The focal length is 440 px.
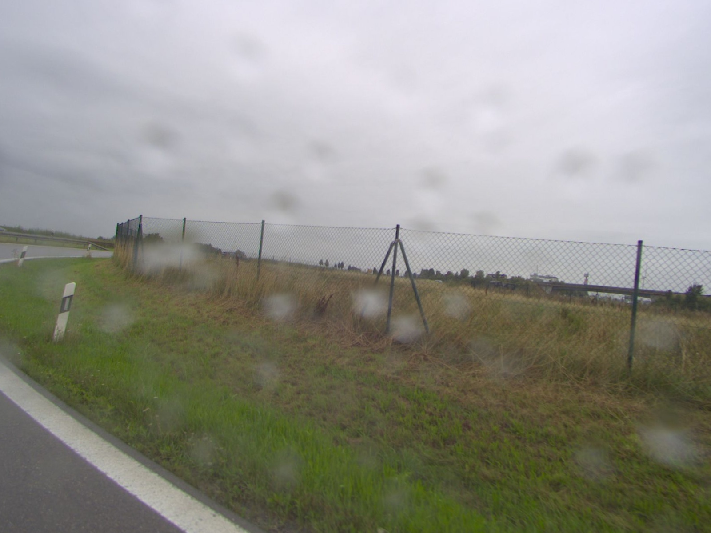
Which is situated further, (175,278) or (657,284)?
(175,278)

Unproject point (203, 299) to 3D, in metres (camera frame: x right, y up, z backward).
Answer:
(-3.37, -0.71, -9.70)

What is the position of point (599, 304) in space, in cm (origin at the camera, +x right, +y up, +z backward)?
(2082, -316, -3746)

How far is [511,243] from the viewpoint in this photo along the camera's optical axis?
234 inches

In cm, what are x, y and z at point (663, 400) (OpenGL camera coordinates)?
(357, -150, -505)

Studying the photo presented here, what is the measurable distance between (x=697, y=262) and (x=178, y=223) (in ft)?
35.0

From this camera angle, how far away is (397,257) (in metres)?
6.71

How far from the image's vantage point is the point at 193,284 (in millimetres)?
10638

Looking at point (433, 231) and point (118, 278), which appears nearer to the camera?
point (433, 231)

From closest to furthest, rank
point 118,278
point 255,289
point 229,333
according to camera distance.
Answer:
1. point 229,333
2. point 255,289
3. point 118,278

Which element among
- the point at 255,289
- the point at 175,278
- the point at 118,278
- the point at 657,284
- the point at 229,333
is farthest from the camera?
the point at 118,278

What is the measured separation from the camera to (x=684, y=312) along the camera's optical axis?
31.8 metres

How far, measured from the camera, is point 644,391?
5163mm

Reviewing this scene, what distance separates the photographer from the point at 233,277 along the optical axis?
31.5 ft

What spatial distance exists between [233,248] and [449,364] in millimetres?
5822

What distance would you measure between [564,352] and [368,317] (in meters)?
2.87

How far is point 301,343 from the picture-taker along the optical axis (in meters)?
7.08

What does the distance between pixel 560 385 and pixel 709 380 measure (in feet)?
5.59

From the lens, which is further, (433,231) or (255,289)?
(255,289)

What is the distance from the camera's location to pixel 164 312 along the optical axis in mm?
9185

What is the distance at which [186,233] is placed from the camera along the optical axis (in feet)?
37.0

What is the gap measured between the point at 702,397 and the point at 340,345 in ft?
15.2

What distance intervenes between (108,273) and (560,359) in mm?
13884
